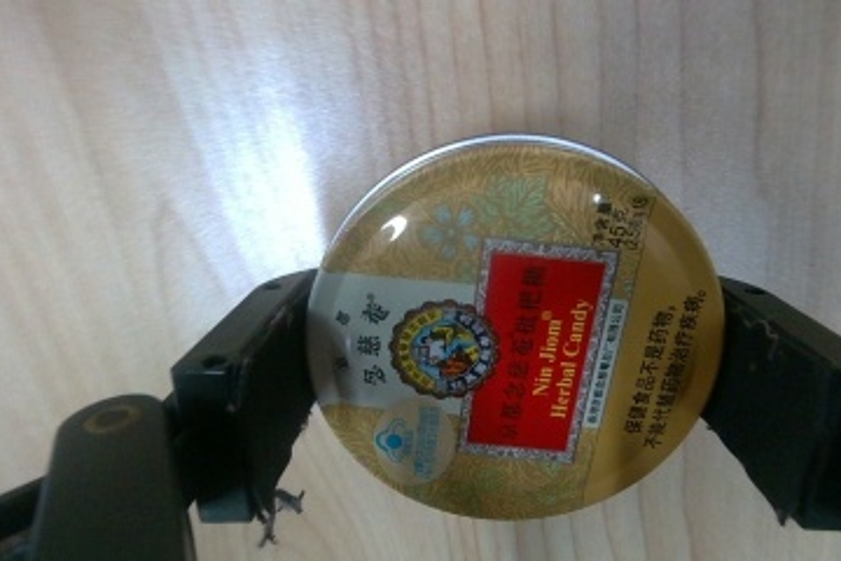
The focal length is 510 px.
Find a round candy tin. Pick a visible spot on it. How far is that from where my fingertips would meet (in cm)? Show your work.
Where the fingertips would meet: at (492, 309), depth: about 11.2 cm
Round candy tin: at (517, 314), depth: about 7.8 cm
Ahead = object depth - fingertip depth = 7.8 - 11.2 = -3.4 cm
Right of the fingertips: about 0.1 cm
Down from the fingertips: about -0.1 cm
Total distance = sqrt(ahead^2 + right^2 + down^2) = sqrt((-3.4)^2 + 0.1^2 + (-0.1)^2) = 3.4 cm
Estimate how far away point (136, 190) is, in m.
0.108
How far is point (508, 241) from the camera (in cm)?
7.4
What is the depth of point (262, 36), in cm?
9.8
